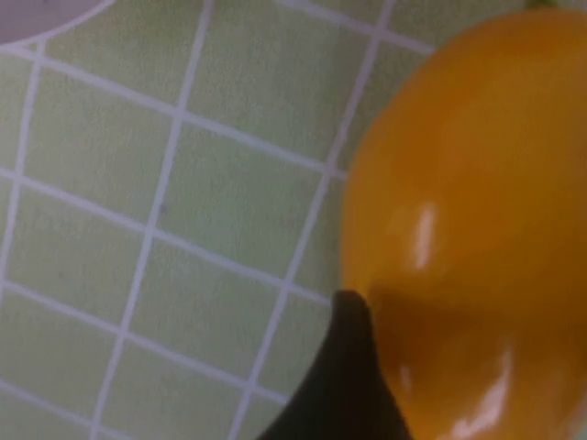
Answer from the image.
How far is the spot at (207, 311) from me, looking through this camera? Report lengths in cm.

Around 21.2 cm.

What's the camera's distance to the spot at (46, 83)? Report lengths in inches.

I'd estimate 7.8 in.

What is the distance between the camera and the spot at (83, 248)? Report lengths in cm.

21.5 cm or so.

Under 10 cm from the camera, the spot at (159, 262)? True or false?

false

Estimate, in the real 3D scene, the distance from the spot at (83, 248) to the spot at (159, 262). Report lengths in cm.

About 3.1 cm apart.

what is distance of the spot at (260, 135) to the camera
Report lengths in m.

It's roughly 0.187 m from the lens.

